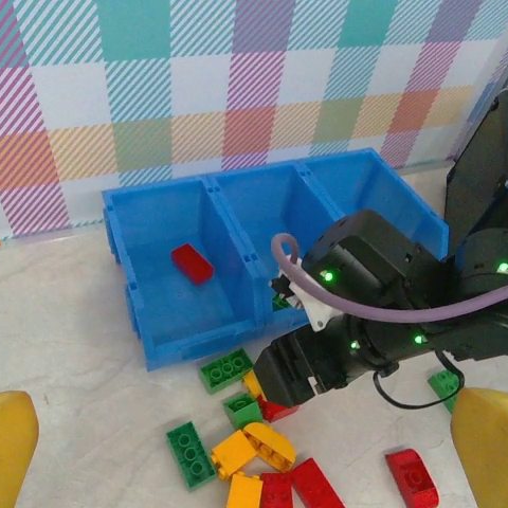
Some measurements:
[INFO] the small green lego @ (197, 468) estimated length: 6.5 cm
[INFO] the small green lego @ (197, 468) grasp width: 3.2 cm
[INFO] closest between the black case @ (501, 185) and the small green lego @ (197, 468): The small green lego
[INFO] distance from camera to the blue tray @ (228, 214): 57.0 cm
